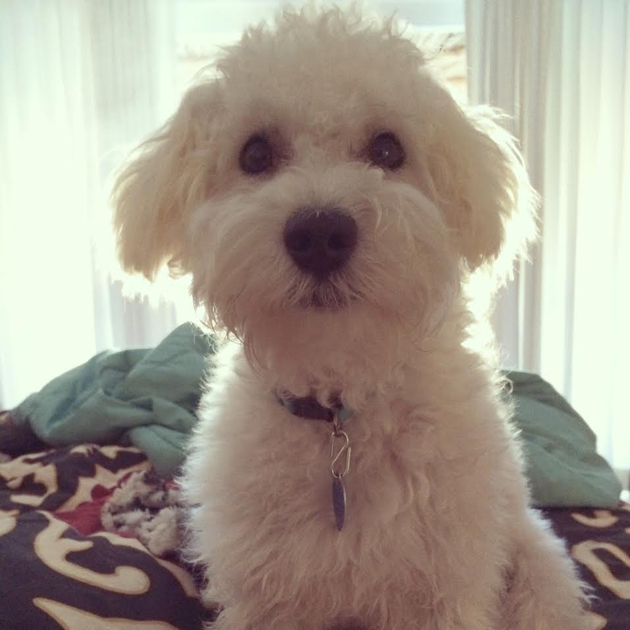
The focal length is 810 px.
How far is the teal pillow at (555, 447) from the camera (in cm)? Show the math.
Edge pixels: (535, 373), (565, 508)
Actual size ≈ 9.4 cm
Size in pixels = √((565 - 535)² + (508 - 373)²) = 138 px
Depth = focal length · actual size / size in pixels = 810 · 9.4 / 138 = 55.2 cm
